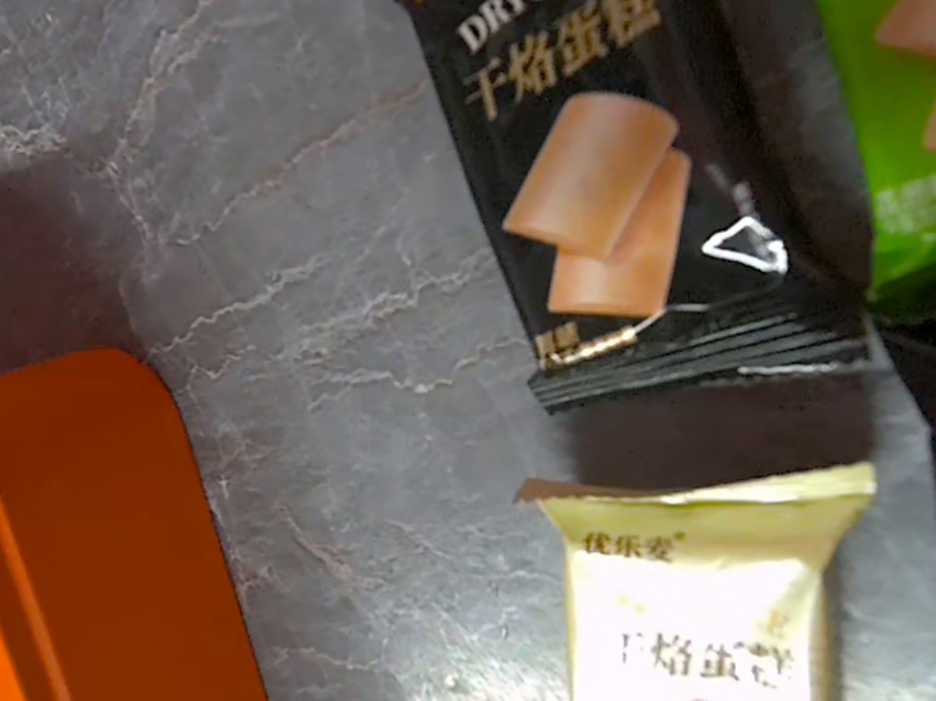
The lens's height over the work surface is 15.6 cm.
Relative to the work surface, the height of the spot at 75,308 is 0.0 cm.
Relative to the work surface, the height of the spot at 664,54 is 1.7 cm.
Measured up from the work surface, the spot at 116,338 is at 0.0 cm.
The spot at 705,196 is 1.5 cm above the work surface.
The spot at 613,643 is 1.5 cm above the work surface.
